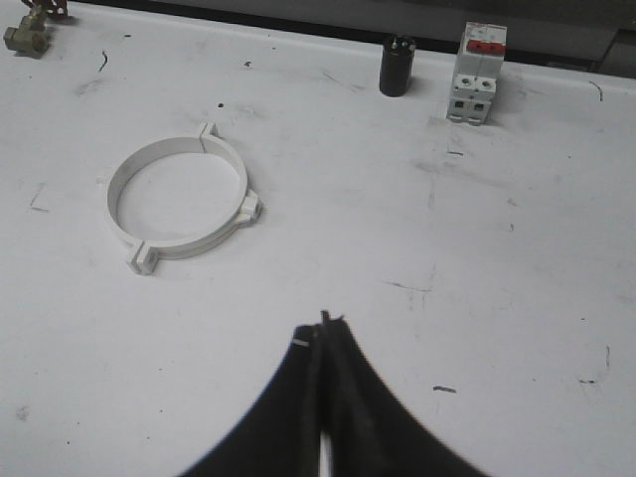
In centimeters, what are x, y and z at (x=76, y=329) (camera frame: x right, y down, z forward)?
(-17.9, 7.7, 37.0)

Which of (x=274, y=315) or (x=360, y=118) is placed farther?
(x=360, y=118)

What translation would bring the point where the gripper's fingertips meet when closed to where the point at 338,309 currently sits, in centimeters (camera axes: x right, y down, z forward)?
(1.5, 3.1, 25.6)

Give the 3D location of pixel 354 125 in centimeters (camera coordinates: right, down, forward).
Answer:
(3.8, -9.7, 47.1)

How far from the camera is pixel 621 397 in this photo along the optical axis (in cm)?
33.2

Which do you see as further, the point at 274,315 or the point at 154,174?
the point at 154,174

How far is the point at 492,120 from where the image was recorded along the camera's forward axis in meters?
0.467

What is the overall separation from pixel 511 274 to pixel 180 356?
0.258m

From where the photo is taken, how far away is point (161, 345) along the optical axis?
0.362m

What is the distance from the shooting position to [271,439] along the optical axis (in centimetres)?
6.9

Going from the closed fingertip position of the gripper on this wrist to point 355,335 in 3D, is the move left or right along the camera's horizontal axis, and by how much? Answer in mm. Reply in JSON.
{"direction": "right", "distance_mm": 27}

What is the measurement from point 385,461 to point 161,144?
0.424 metres

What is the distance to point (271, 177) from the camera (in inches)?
17.39

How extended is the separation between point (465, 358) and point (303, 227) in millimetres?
162

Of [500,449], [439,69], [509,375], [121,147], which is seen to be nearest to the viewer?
[500,449]

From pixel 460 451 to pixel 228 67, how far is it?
41.7 cm

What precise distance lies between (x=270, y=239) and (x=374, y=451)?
0.345 m

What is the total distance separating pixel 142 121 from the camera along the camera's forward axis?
1.583 feet

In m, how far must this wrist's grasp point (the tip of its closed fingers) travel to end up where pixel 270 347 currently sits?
0.251

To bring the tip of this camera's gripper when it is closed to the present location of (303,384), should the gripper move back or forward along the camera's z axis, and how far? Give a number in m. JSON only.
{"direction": "back", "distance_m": 0.031}

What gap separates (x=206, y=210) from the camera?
42.5 cm

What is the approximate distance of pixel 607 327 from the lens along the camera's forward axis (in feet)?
1.173

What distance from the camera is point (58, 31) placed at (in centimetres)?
55.9

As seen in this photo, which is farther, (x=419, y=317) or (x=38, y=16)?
(x=38, y=16)

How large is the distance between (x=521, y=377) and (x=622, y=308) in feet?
0.322

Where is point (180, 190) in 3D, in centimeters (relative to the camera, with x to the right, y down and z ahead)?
(-12.0, -3.3, 43.7)

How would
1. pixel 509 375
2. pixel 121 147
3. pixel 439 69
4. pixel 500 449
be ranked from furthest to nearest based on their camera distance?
pixel 439 69
pixel 121 147
pixel 509 375
pixel 500 449
